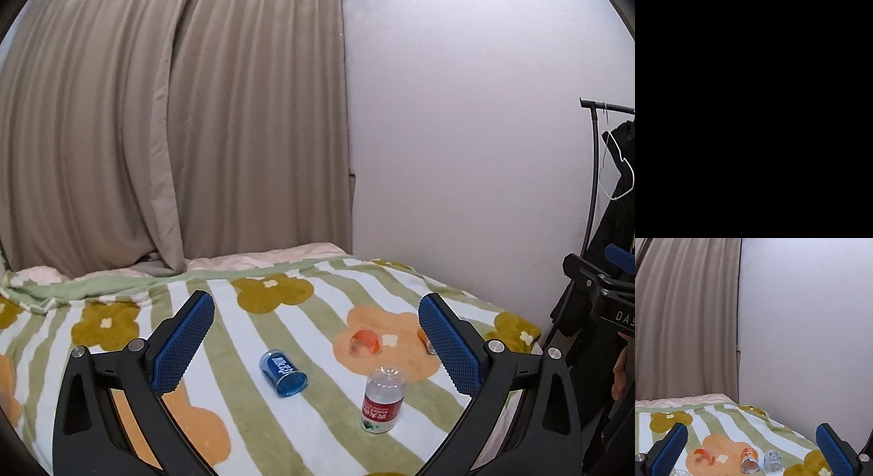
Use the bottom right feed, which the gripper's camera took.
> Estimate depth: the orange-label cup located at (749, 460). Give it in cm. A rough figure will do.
approximately 40 centimetres
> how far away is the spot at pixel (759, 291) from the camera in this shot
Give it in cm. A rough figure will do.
approximately 111 centimetres
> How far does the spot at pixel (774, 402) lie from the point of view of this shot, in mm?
approximately 947 millimetres
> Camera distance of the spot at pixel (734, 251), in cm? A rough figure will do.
approximately 127 centimetres
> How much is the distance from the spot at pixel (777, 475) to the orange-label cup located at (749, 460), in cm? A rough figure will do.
approximately 11 centimetres
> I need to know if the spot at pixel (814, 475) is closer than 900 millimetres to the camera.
yes
